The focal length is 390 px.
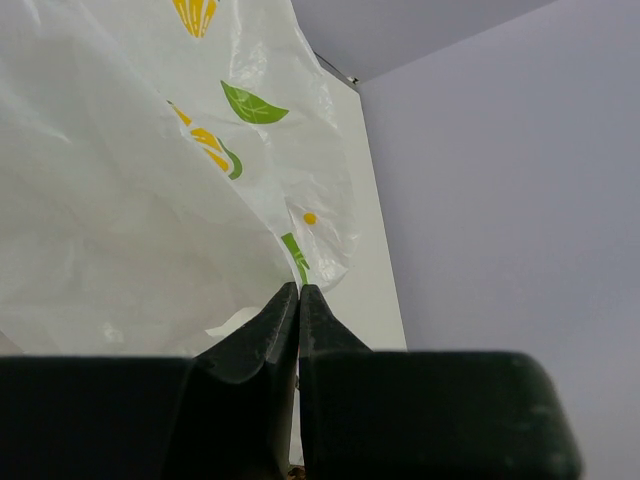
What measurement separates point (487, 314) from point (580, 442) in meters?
0.270

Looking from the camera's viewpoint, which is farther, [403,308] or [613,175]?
[403,308]

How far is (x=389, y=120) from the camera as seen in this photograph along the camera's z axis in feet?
2.752

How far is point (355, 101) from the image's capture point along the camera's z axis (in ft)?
2.722

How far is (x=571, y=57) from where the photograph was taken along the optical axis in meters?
0.665

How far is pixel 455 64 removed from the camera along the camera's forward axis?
761mm

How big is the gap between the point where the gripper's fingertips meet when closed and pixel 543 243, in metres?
0.701

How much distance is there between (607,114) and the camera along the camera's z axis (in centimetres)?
64.6

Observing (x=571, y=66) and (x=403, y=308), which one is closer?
(x=571, y=66)

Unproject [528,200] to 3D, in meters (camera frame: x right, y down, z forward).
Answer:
(0.393, -0.084, 0.715)

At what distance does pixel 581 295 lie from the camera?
0.684 metres

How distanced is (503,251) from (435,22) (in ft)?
1.425

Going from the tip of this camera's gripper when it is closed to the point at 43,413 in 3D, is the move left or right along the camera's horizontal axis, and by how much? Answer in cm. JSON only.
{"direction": "left", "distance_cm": 1.7}

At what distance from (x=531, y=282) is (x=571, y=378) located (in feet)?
0.602

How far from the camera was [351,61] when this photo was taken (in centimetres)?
76.7

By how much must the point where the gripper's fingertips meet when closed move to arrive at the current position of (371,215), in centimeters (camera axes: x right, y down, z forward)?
(11.7, -7.7, 63.3)

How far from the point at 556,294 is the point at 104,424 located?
0.816 metres

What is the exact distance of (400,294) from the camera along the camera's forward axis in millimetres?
855

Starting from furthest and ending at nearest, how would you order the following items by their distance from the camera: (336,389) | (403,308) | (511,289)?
(403,308)
(511,289)
(336,389)

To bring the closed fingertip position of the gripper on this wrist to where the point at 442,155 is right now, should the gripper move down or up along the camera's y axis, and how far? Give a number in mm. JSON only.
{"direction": "up", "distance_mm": 200}

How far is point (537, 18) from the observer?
686mm

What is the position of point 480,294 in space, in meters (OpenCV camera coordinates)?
(0.327, 0.096, 0.771)

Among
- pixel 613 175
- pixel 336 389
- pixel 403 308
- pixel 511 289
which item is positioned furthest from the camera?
pixel 403 308

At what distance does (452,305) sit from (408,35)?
52.6cm

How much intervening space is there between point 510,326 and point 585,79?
455 mm

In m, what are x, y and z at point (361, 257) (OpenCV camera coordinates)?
(0.083, 0.021, 0.704)

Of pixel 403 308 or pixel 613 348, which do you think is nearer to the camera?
pixel 613 348
